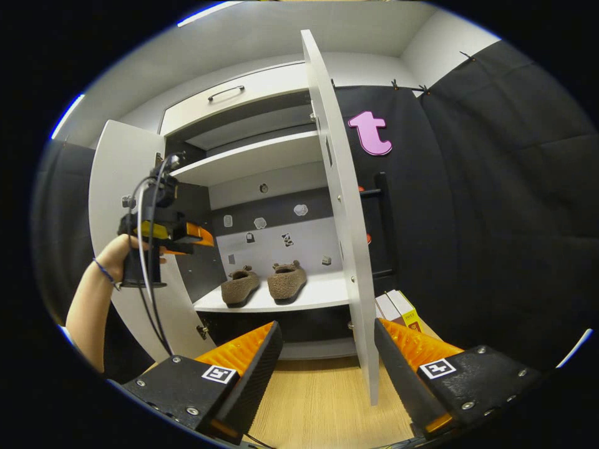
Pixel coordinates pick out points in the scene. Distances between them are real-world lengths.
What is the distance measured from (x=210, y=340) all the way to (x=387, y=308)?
57.1cm

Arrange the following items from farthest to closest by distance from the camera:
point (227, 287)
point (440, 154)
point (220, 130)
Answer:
1. point (440, 154)
2. point (220, 130)
3. point (227, 287)

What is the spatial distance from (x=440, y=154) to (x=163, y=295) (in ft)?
4.06

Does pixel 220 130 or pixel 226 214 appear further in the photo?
pixel 226 214

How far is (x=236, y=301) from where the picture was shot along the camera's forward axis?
0.48 meters

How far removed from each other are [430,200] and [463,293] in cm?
58.9

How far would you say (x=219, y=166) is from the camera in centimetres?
56.5

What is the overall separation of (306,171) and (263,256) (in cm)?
40.0

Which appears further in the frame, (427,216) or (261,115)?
(427,216)

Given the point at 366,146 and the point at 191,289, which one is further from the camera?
the point at 366,146

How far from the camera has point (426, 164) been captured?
74.1 cm

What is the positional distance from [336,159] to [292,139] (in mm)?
349

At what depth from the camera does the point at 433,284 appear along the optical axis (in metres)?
0.75

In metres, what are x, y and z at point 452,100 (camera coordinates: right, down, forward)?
(0.745, -0.748, 0.592)

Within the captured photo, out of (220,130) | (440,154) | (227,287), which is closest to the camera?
(227,287)

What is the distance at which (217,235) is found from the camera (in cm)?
77.5

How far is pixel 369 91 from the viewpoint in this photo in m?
0.77

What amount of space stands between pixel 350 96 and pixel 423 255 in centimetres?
94.8

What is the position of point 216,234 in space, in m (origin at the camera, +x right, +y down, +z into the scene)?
(-0.347, 0.046, 0.775)

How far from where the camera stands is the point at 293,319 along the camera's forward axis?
2.211 ft

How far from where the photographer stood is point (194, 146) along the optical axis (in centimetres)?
66.2

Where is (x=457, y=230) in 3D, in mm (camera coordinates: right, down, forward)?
(739, 27, 726)

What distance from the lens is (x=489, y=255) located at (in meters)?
0.58
